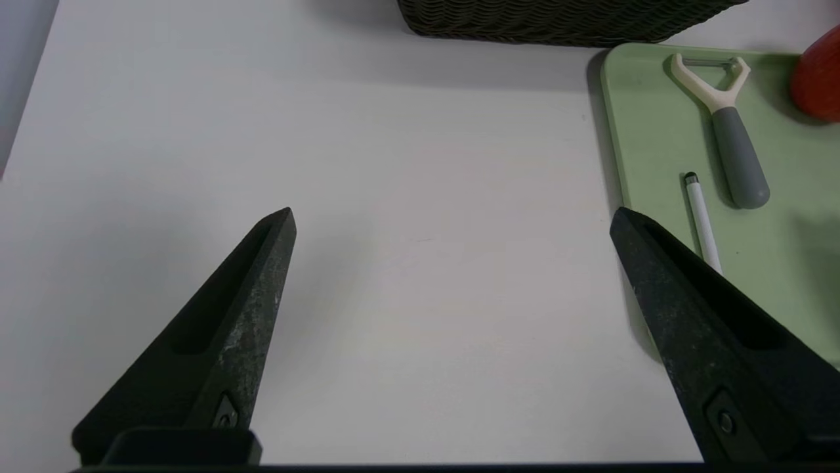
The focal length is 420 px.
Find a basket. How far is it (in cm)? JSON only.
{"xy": [602, 23], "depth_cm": 33.1}
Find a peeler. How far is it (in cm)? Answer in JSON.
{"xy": [739, 159], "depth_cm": 32.3}
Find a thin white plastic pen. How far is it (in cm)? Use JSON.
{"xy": [692, 182], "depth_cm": 32.3}
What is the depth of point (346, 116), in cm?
32.1
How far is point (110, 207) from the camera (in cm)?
28.1
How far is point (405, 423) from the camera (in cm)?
25.6
